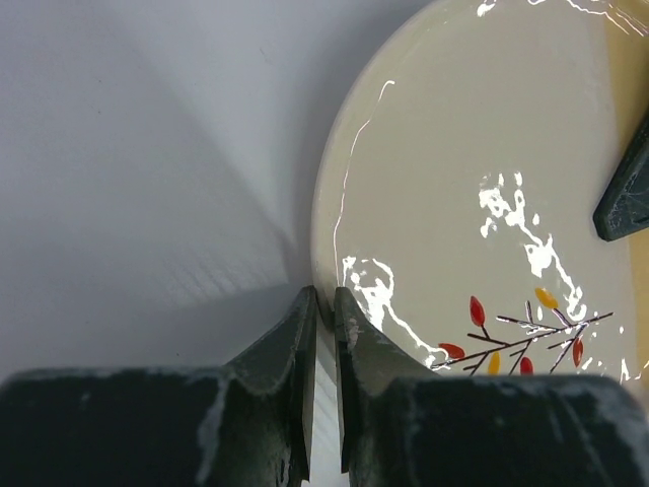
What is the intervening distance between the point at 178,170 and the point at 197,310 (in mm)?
44

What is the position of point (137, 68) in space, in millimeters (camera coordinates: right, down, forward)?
(-58, -52, 118)

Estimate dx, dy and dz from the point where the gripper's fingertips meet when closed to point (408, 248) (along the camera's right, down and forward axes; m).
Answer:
(0.032, -0.017, 0.002)

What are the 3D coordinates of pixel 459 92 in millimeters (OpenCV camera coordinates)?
(52, -60, 158)

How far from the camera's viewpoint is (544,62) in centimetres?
17.1

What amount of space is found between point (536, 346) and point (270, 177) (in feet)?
0.44

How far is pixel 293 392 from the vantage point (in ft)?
0.23

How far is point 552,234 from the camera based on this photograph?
173 millimetres

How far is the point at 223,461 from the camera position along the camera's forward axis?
37mm

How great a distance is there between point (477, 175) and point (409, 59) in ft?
0.17

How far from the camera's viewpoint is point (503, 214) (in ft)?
0.54

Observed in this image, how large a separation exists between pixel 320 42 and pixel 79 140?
9.4 centimetres

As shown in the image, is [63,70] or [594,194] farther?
[594,194]

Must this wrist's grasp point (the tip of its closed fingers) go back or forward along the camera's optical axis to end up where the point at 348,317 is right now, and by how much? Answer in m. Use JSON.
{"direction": "back", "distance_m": 0.040}

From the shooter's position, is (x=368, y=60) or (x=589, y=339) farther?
(x=589, y=339)

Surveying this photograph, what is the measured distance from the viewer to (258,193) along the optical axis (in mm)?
137

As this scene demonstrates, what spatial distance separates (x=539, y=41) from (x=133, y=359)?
200 millimetres

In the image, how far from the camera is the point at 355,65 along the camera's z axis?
0.16 metres

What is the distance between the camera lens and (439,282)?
0.510 feet

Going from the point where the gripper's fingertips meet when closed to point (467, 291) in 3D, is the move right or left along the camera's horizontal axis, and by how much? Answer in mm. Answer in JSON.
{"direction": "right", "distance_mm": 58}

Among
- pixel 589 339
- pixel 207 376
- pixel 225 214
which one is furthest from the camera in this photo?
pixel 589 339

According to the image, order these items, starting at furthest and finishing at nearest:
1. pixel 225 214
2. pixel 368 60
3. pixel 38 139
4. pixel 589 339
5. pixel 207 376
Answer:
pixel 589 339 → pixel 368 60 → pixel 225 214 → pixel 38 139 → pixel 207 376

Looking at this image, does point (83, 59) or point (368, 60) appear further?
point (368, 60)

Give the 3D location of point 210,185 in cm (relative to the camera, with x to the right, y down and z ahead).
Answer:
(-3.9, -1.9, 12.8)

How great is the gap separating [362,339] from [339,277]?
0.165 ft

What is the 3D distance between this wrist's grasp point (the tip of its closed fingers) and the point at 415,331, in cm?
3.8

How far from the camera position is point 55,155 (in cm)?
10.5
